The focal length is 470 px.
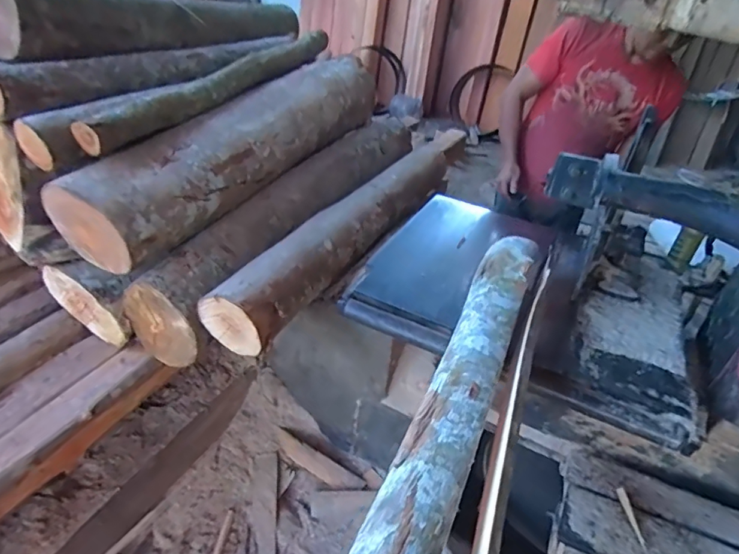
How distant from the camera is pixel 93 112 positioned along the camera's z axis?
1040mm

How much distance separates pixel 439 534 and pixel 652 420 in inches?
21.91

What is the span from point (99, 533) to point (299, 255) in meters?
0.840

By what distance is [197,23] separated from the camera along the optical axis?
143.8cm

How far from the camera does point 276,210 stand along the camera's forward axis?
1304 mm

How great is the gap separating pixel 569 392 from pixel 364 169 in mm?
1028

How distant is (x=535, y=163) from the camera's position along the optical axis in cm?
165.9

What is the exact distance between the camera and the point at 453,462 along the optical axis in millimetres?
671

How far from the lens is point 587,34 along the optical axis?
1396 mm

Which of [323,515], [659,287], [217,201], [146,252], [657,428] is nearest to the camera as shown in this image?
[657,428]

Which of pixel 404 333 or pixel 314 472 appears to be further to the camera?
pixel 314 472

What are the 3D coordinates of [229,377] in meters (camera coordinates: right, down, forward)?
(-0.432, 0.310, 1.451)

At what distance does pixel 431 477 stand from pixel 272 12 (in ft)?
5.462

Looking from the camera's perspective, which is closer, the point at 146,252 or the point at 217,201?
the point at 146,252

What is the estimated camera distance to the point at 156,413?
1.334m

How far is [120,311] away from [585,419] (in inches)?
46.81

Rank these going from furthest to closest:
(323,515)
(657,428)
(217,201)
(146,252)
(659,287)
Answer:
(323,515)
(659,287)
(217,201)
(146,252)
(657,428)

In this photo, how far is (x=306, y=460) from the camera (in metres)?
1.544

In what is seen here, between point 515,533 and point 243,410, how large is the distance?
3.195ft

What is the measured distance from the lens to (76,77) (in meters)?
1.104

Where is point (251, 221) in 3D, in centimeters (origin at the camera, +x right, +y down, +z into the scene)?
(-32.0, -15.1, 127.1)

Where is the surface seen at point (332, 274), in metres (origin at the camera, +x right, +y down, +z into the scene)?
(-0.100, -0.007, 1.261)

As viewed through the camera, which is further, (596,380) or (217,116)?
(217,116)
